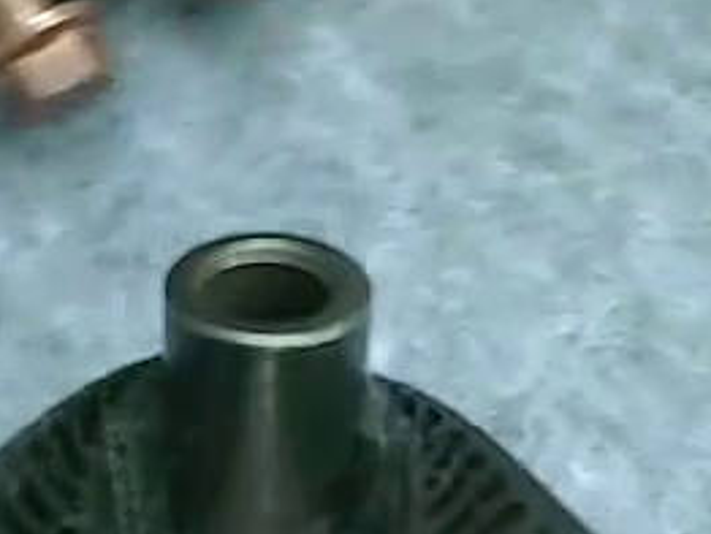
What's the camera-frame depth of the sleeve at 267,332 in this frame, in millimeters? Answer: About 104 mm.
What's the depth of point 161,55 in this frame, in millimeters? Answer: About 166 mm.
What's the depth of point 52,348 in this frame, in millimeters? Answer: About 169 mm.
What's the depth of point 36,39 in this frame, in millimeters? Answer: About 149 mm.
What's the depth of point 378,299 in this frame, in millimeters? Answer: About 171 mm.
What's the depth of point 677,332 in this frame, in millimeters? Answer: About 174 mm.
